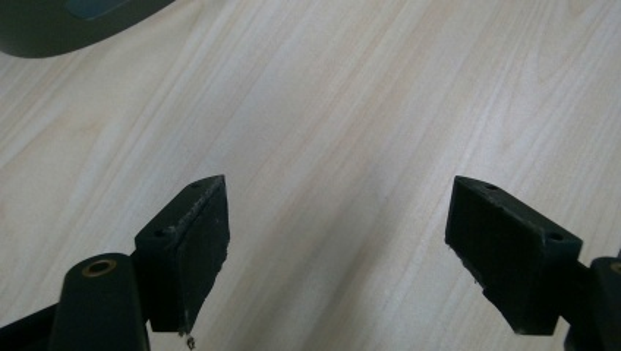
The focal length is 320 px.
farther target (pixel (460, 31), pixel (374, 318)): pixel (460, 31)
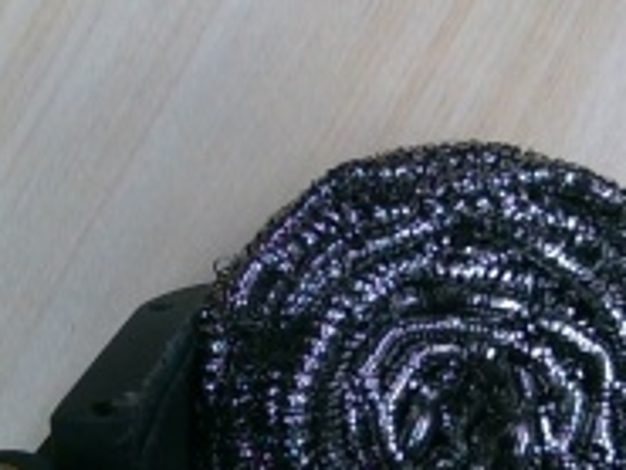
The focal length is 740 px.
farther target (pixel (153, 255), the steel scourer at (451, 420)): pixel (153, 255)
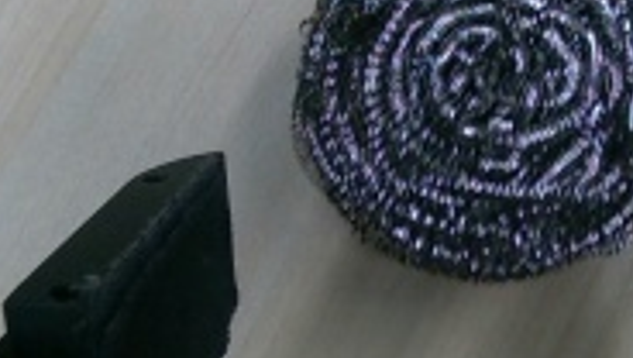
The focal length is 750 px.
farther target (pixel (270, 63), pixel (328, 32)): pixel (270, 63)
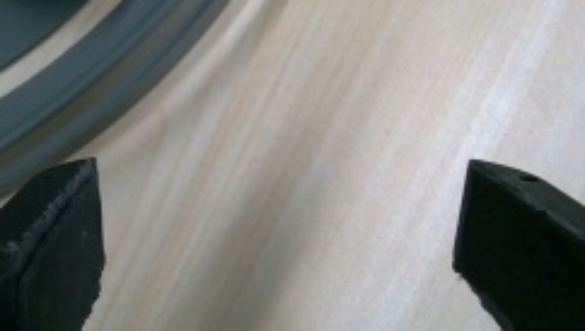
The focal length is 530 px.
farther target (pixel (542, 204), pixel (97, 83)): pixel (97, 83)
